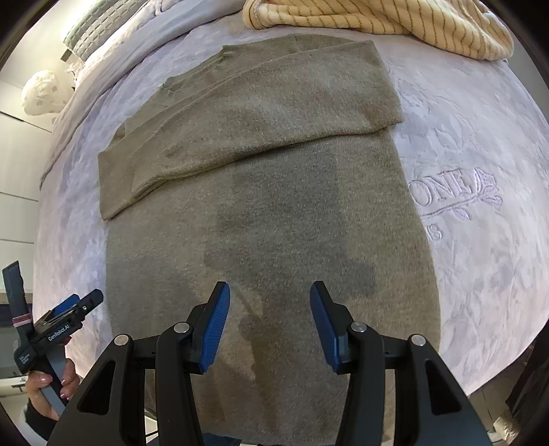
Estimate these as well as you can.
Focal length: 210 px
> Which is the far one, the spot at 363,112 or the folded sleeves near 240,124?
Probably the folded sleeves near 240,124.
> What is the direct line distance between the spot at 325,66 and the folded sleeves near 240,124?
12.6 centimeters
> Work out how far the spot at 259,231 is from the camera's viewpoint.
Roughly 18.4 centimeters.
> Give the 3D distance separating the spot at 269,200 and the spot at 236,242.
~4.8 centimeters
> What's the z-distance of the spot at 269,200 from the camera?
Depth: 18.7 centimeters.
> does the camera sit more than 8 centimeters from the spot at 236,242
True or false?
True.
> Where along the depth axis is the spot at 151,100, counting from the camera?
That's 27.7 centimeters.
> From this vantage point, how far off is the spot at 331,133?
I'd say 17.8 centimeters.
